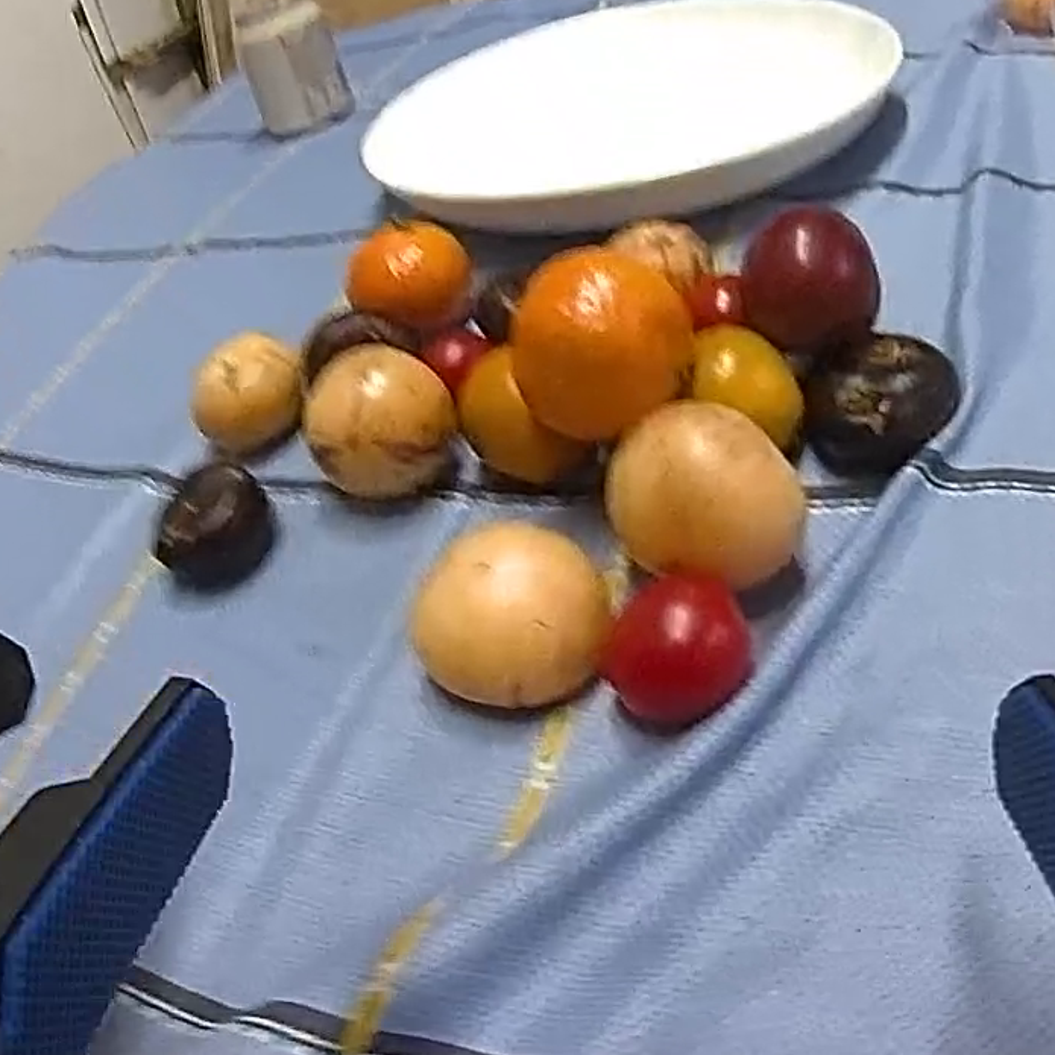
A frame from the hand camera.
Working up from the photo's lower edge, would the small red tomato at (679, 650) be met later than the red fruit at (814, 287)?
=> no
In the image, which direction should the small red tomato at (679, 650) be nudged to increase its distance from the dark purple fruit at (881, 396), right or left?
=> left
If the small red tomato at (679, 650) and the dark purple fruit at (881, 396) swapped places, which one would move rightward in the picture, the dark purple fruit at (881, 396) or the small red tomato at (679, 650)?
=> the small red tomato
